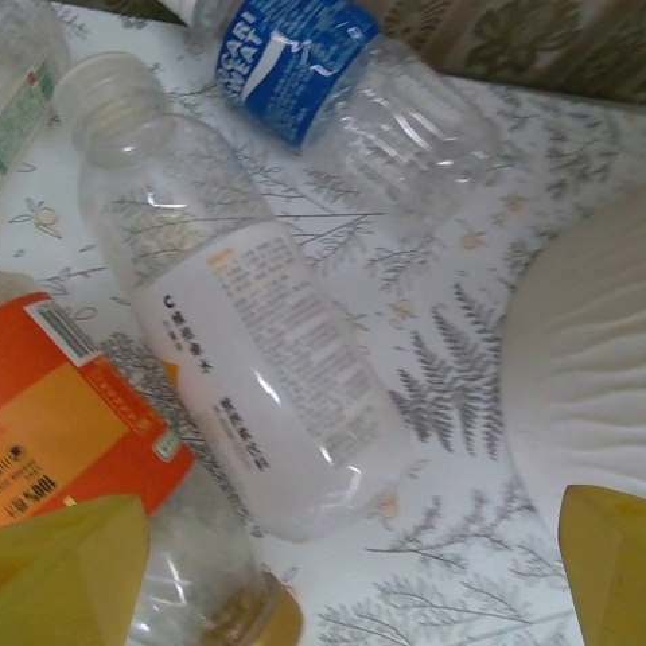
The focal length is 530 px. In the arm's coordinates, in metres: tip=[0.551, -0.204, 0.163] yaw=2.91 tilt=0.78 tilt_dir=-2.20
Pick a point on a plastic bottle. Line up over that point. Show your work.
Plastic bottle: at (295, 413)
Where the gripper would land: (255, 492)
Offset right in the picture ≈ 0.010 m
Offset up in the picture ≈ 0.024 m
Picture right, in the arm's axes = (cos(yaw), sin(yaw)) = (cos(2.91), sin(2.91)) = (-0.973, 0.230)
Picture up, in the arm's axes = (-sin(yaw), cos(yaw)) = (-0.230, -0.973)
Move = offset right × picture right + offset up × picture up = 0.010 × (-0.973, 0.230) + 0.024 × (-0.230, -0.973) = (-0.015, -0.021) m
Goal = tip + move = (0.551, -0.204) + (-0.015, -0.021) = (0.536, -0.225) m
Length of the move = √((-0.015)² + (-0.021)²) = 0.026 m
Lined up before moving (within 0.02 m)? 0.026 ≥ 0.02, so no
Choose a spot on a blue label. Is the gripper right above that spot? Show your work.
Blue label: at (288, 50)
Where the gripper would land: (255, 492)
Offset right in the picture ≈ 0.007 m
Offset up in the picture ≈ 0.166 m
Picture right, in the arm's axes = (cos(yaw), sin(yaw)) = (cos(2.91), sin(2.91)) = (-0.973, 0.230)
Picture up, in the arm's axes = (-sin(yaw), cos(yaw)) = (-0.230, -0.973)
Move = offset right × picture right + offset up × picture up = 0.007 × (-0.973, 0.230) + 0.166 × (-0.230, -0.973) = (-0.045, -0.160) m
Goal = tip + move = (0.551, -0.204) + (-0.045, -0.160) = (0.506, -0.364) m
Length of the move = √((-0.045)² + (-0.160)²) = 0.166 m
Lined up (within 0.02 m)? 0.166 ≥ 0.02, so no
